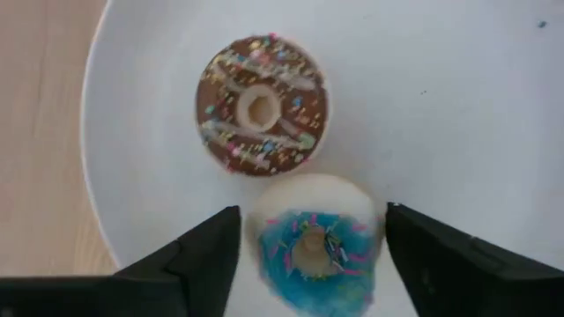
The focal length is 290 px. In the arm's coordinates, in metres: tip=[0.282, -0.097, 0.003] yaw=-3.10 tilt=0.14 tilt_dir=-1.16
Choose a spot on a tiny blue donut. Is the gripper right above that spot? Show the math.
Tiny blue donut: pixel (313, 251)
Spot straight below the gripper: (310, 210)
Error right in the image: about 0.000 m
Error up in the image: about -0.007 m
Image right, in the arm's axes = (cos(yaw), sin(yaw)) = (cos(-3.10), sin(-3.10)) = (-0.999, -0.042)
Image up, in the arm's axes = (-sin(yaw), cos(yaw)) = (0.042, -0.999)
Move = error right * image right + error up * image up = 0.000 * (-0.999, -0.042) + (-0.007) * (0.042, -0.999) = (0.000, 0.007) m
New position = tip + move = (0.282, -0.097) + (0.000, 0.007) = (0.282, -0.090) m
Length of the move = sqrt(0.000^2 + 0.007^2) = 0.007 m
Lined up (within 0.02 m)? 0.007 < 0.02, so yes
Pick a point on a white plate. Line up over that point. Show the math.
White plate: pixel (441, 106)
Spot straight below the gripper: (310, 210)
Error right in the image: about 0.048 m
Error up in the image: about 0.039 m
Image right, in the arm's axes = (cos(yaw), sin(yaw)) = (cos(-3.10), sin(-3.10)) = (-0.999, -0.042)
Image up, in the arm's axes = (-sin(yaw), cos(yaw)) = (0.042, -0.999)
Move = error right * image right + error up * image up = 0.048 * (-0.999, -0.042) + 0.039 * (0.042, -0.999) = (-0.046, -0.041) m
New position = tip + move = (0.282, -0.097) + (-0.046, -0.041) = (0.236, -0.138) m
Length of the move = sqrt((-0.046)^2 + (-0.041)^2) = 0.062 m
Already lined up (within 0.02 m)? 0.062 >= 0.02, so no
